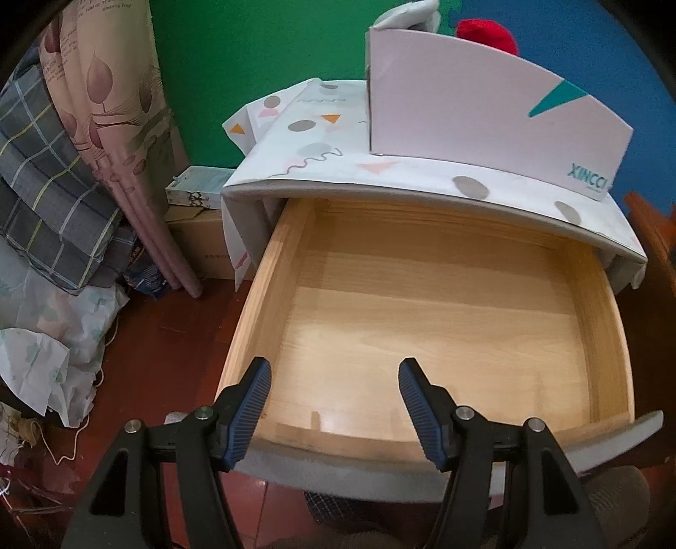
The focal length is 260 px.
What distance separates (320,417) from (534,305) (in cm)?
29.3

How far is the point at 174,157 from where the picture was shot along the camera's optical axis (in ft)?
1.72

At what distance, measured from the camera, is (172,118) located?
17.68 inches

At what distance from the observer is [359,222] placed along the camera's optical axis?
0.35 metres

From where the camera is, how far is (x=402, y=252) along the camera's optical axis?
321 mm

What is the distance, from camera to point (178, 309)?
0.68 m

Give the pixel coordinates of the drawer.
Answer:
(604, 321)

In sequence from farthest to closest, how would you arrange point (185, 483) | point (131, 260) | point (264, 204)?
point (131, 260) > point (264, 204) > point (185, 483)

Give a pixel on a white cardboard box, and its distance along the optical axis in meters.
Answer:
[486, 110], 0.146 meters

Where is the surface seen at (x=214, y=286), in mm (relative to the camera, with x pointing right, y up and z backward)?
(-350, 11, -710)

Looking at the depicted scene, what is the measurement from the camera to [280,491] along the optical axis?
430 mm

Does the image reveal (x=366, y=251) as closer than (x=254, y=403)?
No

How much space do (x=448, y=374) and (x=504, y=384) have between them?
0.07m

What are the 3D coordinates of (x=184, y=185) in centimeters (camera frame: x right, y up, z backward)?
(-38.1, 26.9, -54.7)

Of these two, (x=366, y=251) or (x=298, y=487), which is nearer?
(x=298, y=487)

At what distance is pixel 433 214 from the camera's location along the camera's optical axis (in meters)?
0.32

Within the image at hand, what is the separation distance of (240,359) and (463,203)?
205mm

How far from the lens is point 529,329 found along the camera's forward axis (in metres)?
0.25

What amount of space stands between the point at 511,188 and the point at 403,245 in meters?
0.17
